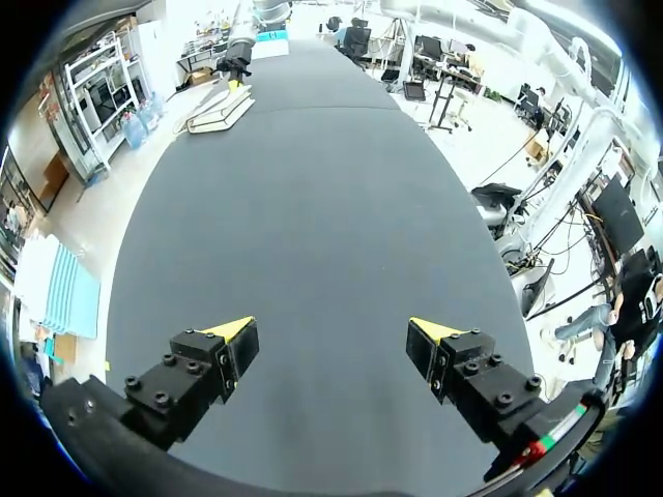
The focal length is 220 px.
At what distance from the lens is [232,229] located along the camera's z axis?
0.31 metres

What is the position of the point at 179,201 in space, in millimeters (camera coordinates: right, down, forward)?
(-286, -85, 336)

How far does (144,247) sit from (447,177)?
0.60m

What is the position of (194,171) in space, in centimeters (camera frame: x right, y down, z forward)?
(-29.0, -15.9, 37.9)

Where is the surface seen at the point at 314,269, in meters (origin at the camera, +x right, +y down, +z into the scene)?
(-0.022, 0.030, 0.281)

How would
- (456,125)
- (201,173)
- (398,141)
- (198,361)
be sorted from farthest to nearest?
1. (456,125)
2. (398,141)
3. (201,173)
4. (198,361)

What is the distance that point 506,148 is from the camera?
83.74 inches

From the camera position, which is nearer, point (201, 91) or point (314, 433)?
point (314, 433)

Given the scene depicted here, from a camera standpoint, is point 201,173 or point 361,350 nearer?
point 361,350

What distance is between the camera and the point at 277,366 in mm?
218

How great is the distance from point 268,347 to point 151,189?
0.43 metres

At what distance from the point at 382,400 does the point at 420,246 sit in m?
0.22

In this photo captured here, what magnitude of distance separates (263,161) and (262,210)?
0.13 m

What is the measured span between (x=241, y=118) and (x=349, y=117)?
29.5 cm

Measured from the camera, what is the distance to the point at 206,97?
24.79 inches

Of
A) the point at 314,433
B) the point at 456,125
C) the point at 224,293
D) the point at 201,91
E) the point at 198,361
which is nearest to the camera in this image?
the point at 198,361

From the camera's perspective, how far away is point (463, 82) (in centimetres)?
285.5

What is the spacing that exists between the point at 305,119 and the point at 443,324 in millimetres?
529

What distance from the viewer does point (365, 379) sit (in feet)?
0.70

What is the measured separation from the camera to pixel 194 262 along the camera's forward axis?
0.28 m

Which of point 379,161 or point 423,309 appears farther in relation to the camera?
point 379,161

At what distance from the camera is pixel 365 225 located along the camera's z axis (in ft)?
1.05

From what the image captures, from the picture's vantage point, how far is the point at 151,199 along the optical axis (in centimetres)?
33.9
